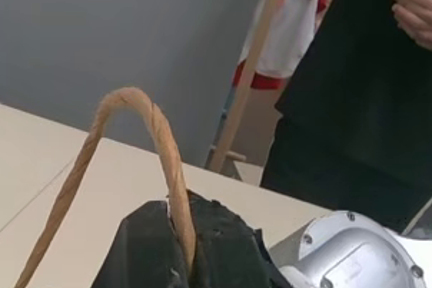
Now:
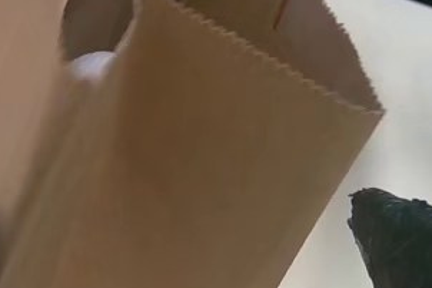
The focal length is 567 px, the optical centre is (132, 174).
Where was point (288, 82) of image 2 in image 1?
moved
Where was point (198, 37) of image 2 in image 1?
moved
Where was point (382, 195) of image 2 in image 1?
on the gripper
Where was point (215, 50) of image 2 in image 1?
moved
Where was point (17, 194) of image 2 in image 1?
out of view
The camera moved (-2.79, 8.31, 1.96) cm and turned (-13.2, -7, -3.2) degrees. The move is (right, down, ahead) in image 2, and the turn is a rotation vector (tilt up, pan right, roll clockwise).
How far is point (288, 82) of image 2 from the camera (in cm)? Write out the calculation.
Same point in image 1: it moved, so can't triangulate
Estimated depth ≈ 9.1 cm
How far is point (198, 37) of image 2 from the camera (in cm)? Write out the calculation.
Same point in image 1: it moved, so can't triangulate
Estimated depth ≈ 8.3 cm
